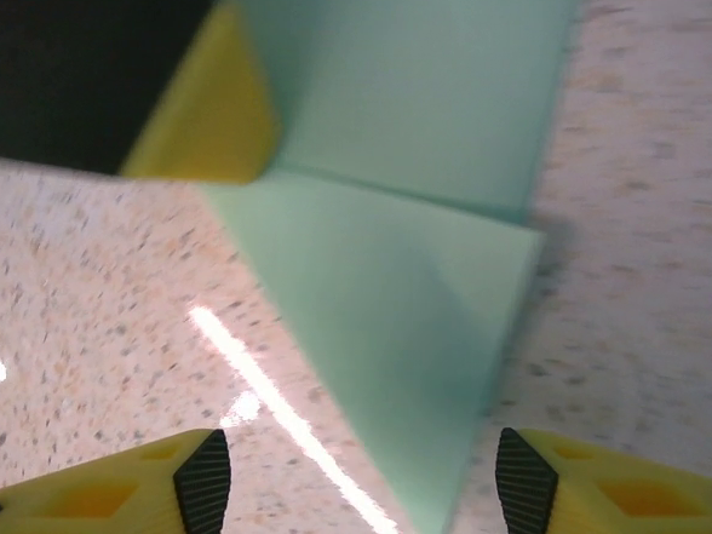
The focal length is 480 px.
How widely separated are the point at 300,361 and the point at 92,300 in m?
0.09

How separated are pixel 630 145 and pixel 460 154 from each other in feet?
0.14

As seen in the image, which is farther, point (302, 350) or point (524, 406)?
point (302, 350)

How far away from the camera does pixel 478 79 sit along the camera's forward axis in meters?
0.14

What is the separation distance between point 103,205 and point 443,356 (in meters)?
0.14

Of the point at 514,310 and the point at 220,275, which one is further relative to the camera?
the point at 220,275

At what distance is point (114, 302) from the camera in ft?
0.57

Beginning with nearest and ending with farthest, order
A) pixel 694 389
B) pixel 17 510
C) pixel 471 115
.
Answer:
pixel 17 510 → pixel 694 389 → pixel 471 115

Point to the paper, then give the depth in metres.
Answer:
(391, 309), 0.140 metres

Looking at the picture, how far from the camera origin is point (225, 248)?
16.0 cm

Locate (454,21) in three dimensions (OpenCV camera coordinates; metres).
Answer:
(0.029, -0.072, 0.140)

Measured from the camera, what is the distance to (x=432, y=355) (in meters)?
0.14

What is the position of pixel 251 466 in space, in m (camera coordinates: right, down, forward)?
(-0.034, 0.065, 0.151)

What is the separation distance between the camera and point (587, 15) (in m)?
0.13

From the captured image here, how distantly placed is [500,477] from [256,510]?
0.09 meters

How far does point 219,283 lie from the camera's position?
159 mm

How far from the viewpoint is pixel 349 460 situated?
142 millimetres

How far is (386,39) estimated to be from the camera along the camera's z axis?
14.7 centimetres
